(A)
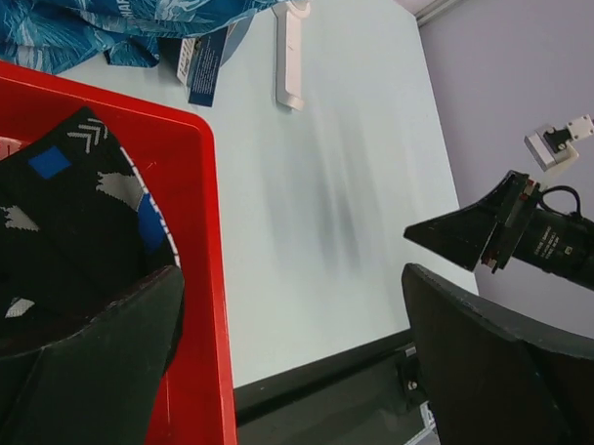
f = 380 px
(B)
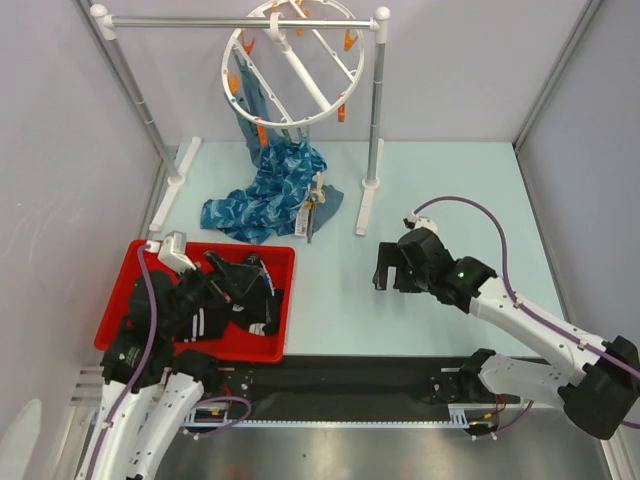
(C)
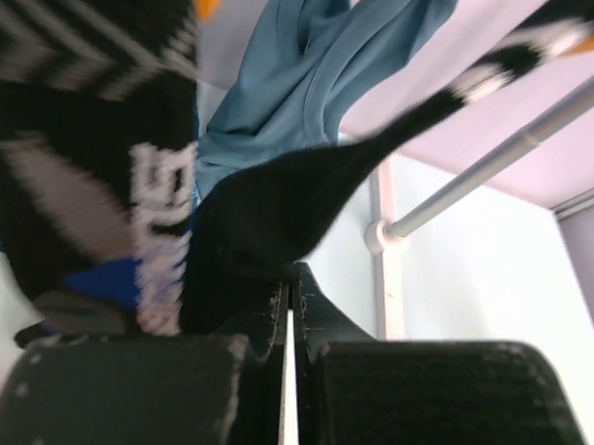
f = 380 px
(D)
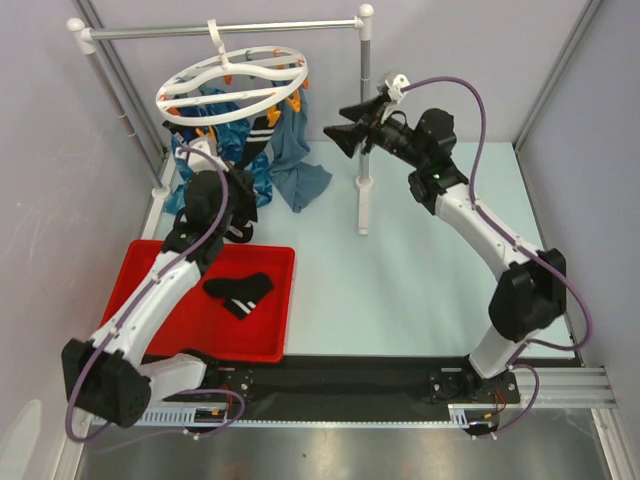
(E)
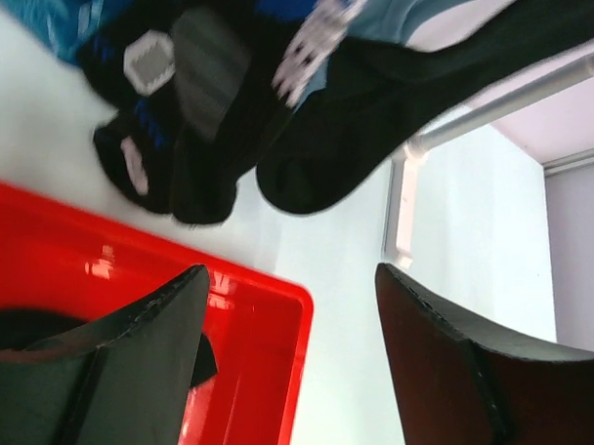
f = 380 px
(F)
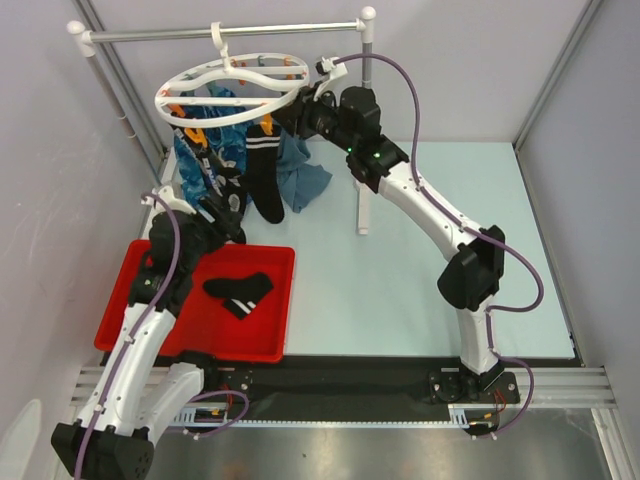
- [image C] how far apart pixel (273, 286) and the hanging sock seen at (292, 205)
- roughly 3.1 cm
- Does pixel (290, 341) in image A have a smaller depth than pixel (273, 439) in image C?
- no
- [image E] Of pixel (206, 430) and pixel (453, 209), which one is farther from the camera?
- pixel (453, 209)
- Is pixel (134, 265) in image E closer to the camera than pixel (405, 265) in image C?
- yes
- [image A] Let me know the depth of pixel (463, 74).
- roughly 91.6 cm
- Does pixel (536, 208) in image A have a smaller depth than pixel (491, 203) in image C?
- yes
